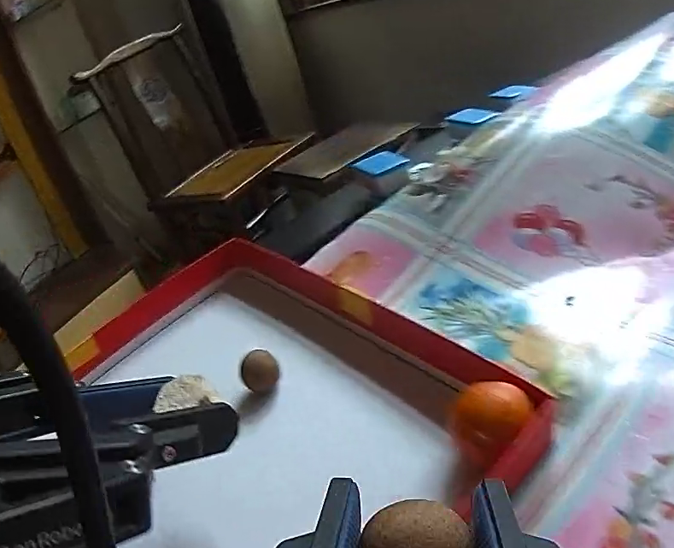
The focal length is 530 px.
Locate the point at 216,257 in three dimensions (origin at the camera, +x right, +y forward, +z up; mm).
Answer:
(-85, 368, 13)

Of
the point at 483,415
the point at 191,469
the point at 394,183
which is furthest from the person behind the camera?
the point at 394,183

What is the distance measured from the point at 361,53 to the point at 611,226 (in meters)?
1.66

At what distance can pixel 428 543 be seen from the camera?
98mm

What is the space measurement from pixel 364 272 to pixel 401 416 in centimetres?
12.6

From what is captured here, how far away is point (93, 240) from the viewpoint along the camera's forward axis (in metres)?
1.92

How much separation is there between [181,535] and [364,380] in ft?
0.38

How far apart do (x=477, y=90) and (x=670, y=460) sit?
152.3 cm

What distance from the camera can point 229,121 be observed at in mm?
1857

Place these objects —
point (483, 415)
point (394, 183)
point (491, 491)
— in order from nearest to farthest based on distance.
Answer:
point (491, 491)
point (483, 415)
point (394, 183)

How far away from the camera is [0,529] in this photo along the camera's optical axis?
0.08 meters

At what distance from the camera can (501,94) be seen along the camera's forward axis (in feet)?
1.69

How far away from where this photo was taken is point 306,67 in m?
2.00

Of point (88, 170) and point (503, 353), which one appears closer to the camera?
point (503, 353)

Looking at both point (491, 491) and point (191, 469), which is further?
point (191, 469)

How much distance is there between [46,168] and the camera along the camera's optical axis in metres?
1.71

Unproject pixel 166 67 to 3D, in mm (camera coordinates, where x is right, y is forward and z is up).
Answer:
(-587, 1631, 709)

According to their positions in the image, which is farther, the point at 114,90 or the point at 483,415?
the point at 114,90

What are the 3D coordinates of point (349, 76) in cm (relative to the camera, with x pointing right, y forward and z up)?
(3.0, 187.0, 73.8)

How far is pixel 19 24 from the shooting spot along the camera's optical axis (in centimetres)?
145.6

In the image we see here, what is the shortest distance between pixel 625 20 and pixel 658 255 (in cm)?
112.8

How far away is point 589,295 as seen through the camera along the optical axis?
0.885ft

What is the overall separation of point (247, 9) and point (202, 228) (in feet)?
2.71
